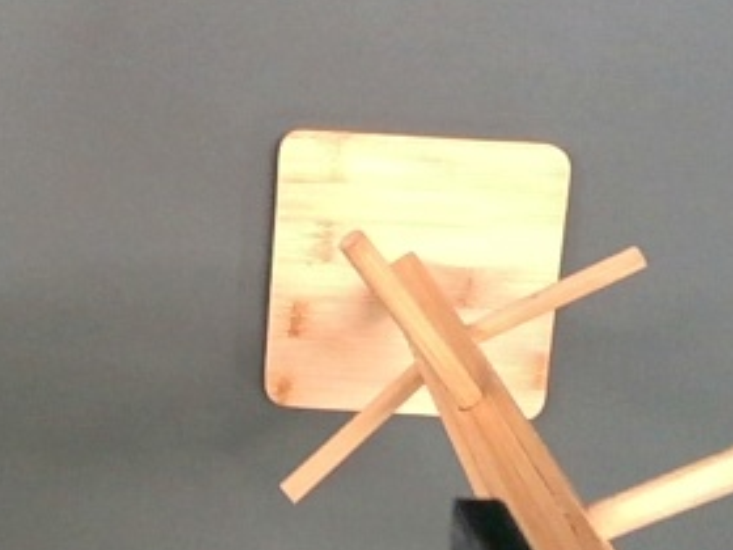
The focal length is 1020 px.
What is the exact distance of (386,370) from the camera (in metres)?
0.60

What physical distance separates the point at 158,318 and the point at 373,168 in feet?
0.50

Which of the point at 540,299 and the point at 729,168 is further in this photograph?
the point at 729,168

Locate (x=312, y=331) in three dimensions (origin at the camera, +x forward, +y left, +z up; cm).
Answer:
(59.2, 3.2, -3.2)

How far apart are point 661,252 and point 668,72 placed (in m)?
0.10

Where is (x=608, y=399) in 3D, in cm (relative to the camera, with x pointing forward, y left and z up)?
(63.4, -13.9, -7.1)

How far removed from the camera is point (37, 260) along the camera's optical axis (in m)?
0.57

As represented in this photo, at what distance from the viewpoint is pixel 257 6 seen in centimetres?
55.4

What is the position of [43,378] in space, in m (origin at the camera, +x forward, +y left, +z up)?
(0.589, 0.192, -0.062)

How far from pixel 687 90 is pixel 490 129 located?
111 millimetres

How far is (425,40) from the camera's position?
0.57 meters

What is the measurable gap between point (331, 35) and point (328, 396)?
0.683 ft

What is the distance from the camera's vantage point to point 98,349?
1.932ft

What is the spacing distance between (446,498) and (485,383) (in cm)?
27.2

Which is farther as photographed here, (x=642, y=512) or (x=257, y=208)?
(x=257, y=208)

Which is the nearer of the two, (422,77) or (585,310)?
(422,77)

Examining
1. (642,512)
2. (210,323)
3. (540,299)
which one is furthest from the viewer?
(210,323)

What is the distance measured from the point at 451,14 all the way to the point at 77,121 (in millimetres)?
219

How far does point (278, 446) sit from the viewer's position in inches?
24.27

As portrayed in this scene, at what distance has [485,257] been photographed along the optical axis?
594 millimetres

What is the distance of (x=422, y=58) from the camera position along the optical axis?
1.880ft

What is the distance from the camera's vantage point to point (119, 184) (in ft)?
1.86

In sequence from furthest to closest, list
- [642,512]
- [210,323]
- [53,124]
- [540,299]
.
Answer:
1. [210,323]
2. [53,124]
3. [540,299]
4. [642,512]
